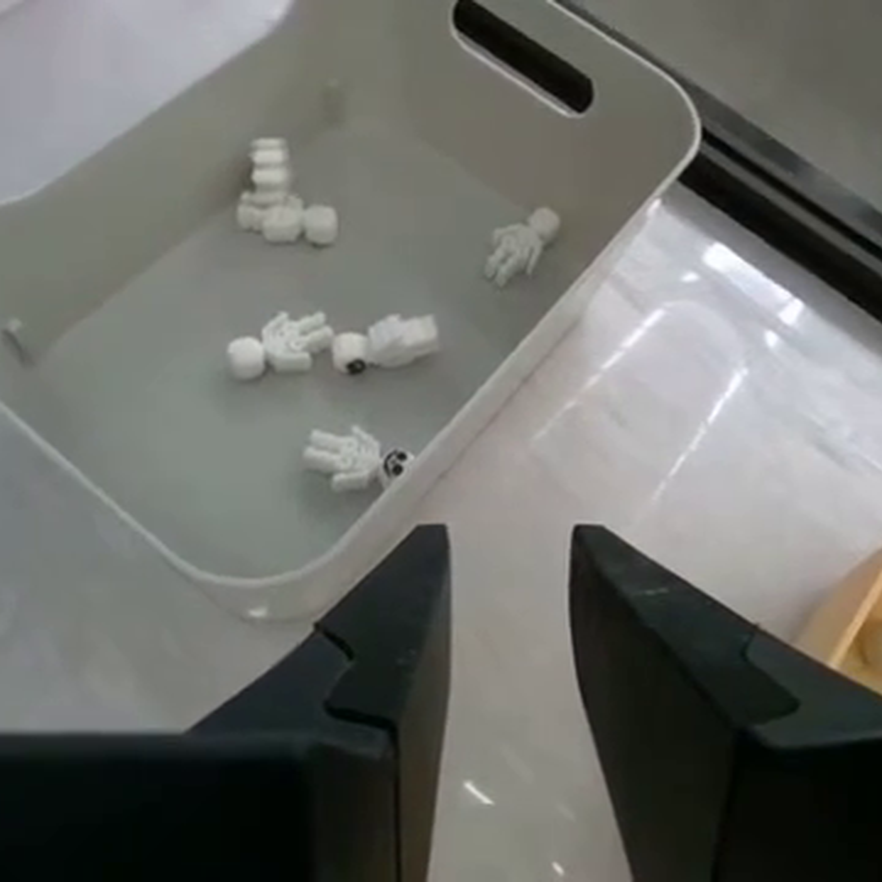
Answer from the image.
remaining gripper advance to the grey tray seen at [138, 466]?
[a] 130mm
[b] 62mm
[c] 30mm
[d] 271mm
[a]
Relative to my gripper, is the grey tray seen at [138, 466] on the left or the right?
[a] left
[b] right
[a]
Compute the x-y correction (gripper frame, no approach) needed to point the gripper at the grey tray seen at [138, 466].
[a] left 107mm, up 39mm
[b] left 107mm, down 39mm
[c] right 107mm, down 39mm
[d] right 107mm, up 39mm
[b]
